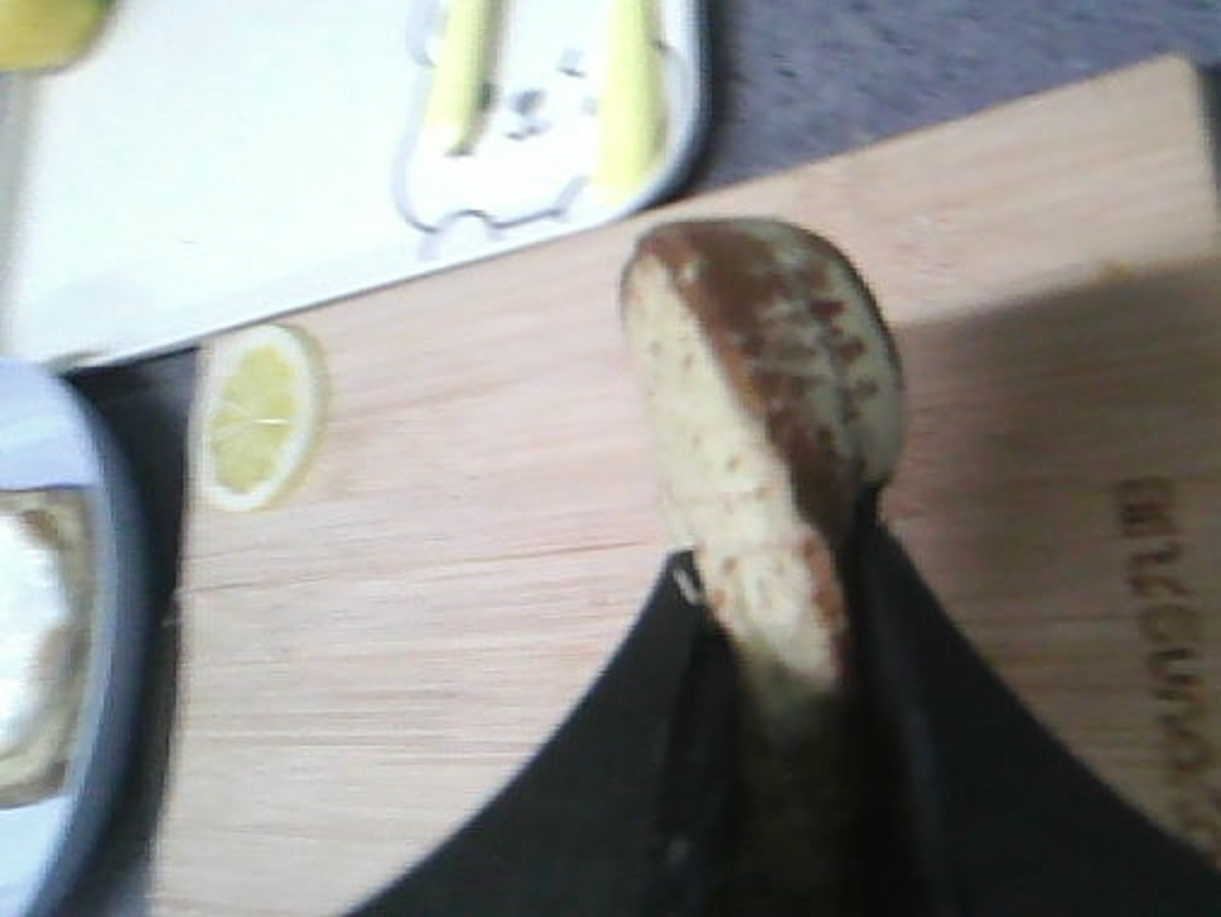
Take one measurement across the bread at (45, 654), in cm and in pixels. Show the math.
True span ≈ 10.3 cm
Edges: (45, 491), (45, 797)
Span in the image = 797 - 491 = 306 px
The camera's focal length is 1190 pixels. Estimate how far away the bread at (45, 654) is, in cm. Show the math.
Distance from the camera = focal length · true span / span in the image = 1190 · 10.3 / 306 = 40.1 cm
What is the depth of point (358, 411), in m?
0.351
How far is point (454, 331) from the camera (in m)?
0.339
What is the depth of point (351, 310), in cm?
36.6
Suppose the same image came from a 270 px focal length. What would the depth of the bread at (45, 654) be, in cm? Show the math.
Distance from the camera = focal length · true span / span in the image = 270 · 10.3 / 306 = 9.1 cm
